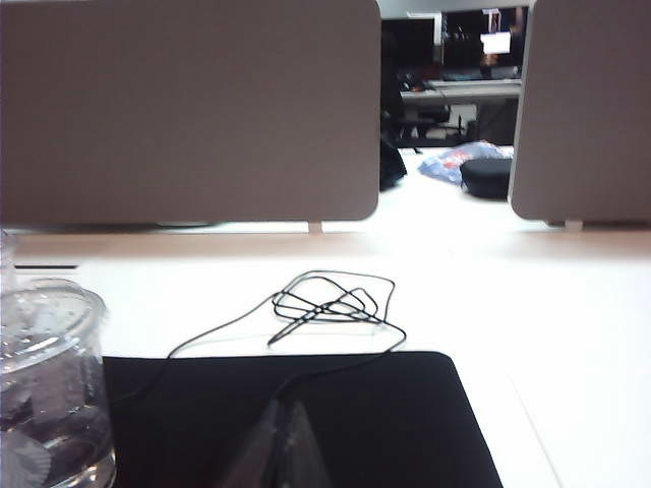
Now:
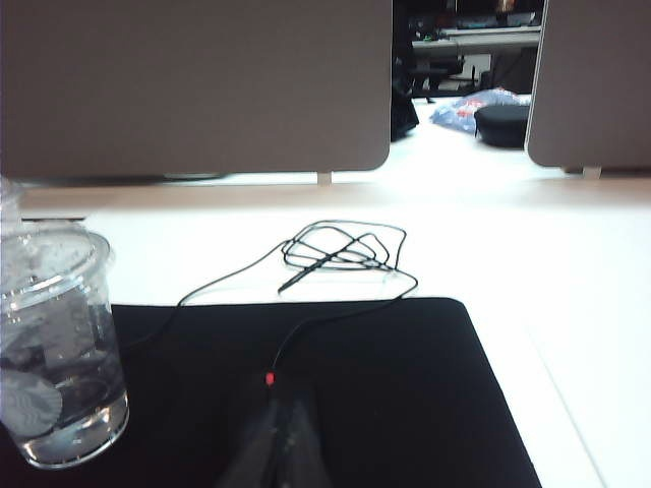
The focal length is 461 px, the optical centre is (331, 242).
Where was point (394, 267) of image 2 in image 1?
[383, 320]
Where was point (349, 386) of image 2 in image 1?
[338, 445]
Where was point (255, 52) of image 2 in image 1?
[251, 109]
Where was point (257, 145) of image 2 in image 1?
[250, 196]
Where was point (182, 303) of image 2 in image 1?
[172, 355]
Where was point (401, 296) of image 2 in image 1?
[390, 349]
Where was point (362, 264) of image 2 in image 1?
[351, 316]
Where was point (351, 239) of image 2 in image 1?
[341, 290]
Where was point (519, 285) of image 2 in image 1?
[505, 338]
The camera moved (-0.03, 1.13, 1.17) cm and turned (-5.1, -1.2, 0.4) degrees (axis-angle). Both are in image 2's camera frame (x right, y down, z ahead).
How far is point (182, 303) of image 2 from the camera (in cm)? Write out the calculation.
Same point in image 1: (172, 355)
Lens distortion: small
Without the rotation = (172, 355) rotated by (5.1, 1.2, -0.4) degrees = (186, 313)
Shift in y = 313 − 303 = 10 px
Pixels from centre = 313 − 242 = 71 px
Depth = (focal length × move down − pixels from centre × move ahead) ÷ shift = (461 × 1.13 − 71 × 1.17) ÷ 10 = (520.93 − 83.07) ÷ 10 = 437.86 ÷ 10 = 43.8 cm
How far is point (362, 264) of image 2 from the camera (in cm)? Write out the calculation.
Same point in image 1: (351, 316)
Lens distortion: small
Without the rotation = (351, 316) rotated by (5.1, 1.2, -0.4) degrees = (361, 274)
Shift in y = 274 − 264 = 10 px
Pixels from centre = 274 − 242 = 32 px
Depth = (focal length × move down − pixels from centre × move ahead) ÷ shift = (461 × 1.13 − 32 × 1.17) ÷ 10 = (520.93 − 37.44) ÷ 10 = 483.49 ÷ 10 = 48.3 cm
